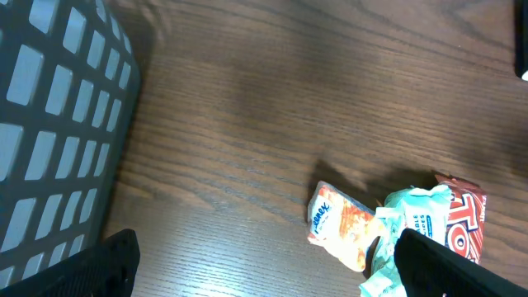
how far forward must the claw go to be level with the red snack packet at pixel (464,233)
0.111 m

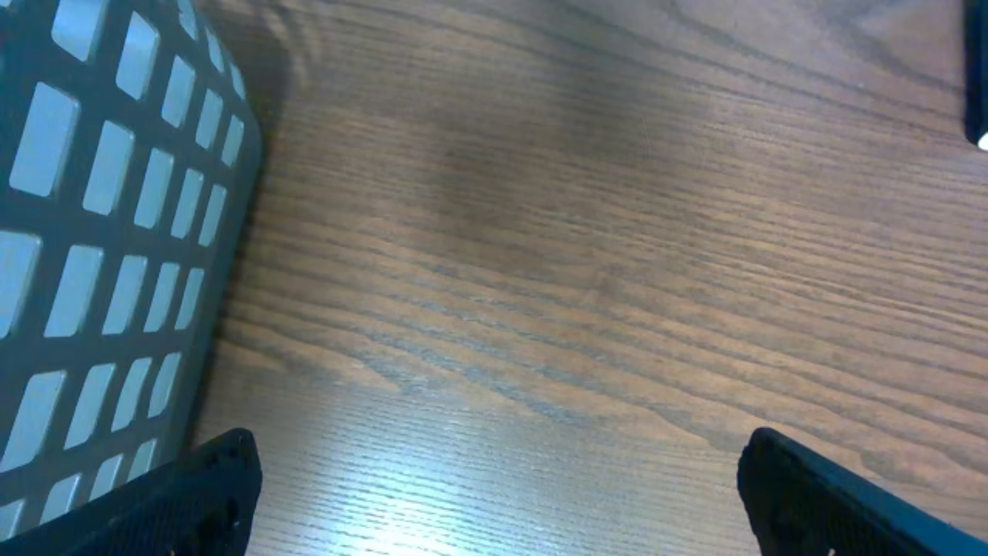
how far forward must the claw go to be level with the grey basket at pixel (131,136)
0.082 m

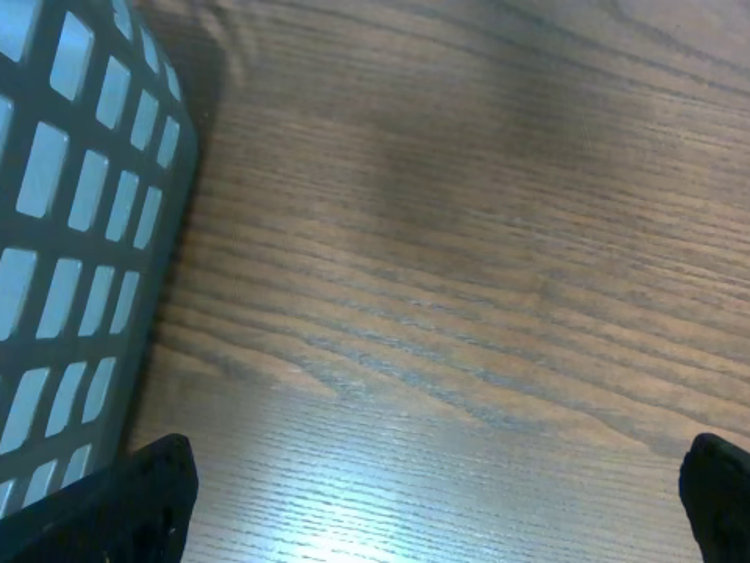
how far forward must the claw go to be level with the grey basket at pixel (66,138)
0.082 m

